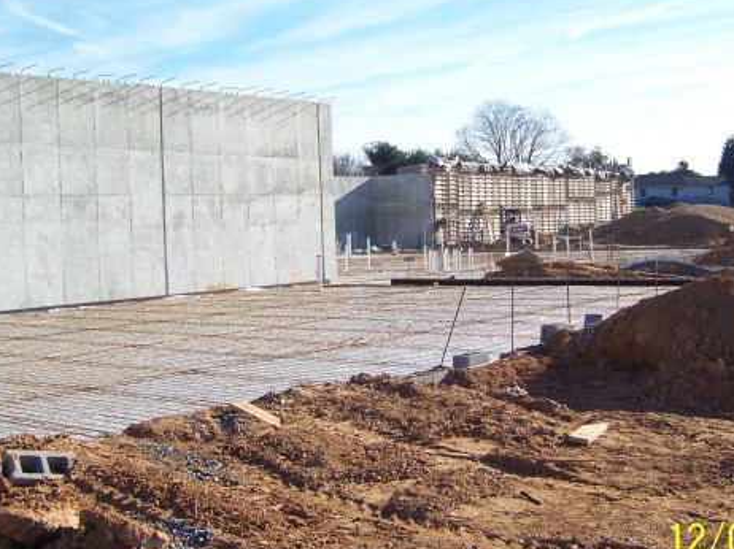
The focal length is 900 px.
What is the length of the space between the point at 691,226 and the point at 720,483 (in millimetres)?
44081

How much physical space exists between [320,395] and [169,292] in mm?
16208

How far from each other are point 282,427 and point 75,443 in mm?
1674

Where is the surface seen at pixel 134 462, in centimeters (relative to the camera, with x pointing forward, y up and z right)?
(677, -138, -171)

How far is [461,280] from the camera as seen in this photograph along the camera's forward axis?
82.5ft

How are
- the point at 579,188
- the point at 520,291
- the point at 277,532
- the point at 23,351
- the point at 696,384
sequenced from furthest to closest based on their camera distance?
the point at 579,188, the point at 520,291, the point at 23,351, the point at 696,384, the point at 277,532

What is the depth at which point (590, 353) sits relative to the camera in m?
10.5

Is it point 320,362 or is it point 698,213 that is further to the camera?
point 698,213

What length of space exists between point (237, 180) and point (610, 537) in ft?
71.3

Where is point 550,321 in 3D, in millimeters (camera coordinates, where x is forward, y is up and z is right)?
(15679, -822, 3218)

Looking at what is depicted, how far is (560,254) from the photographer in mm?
37385

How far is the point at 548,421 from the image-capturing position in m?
8.32

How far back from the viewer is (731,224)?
156 ft

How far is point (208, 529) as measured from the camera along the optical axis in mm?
5616

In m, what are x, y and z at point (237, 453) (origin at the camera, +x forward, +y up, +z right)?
(7.26, -1.42, -1.02)

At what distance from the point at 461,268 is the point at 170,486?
26.2 meters

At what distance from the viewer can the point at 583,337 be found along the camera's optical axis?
10.7 metres

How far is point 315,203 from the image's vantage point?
92.6 feet

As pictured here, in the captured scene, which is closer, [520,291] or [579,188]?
[520,291]

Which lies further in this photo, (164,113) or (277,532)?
(164,113)

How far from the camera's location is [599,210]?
192ft

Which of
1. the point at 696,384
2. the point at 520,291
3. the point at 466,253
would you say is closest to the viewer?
the point at 696,384

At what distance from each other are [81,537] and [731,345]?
22.7 ft
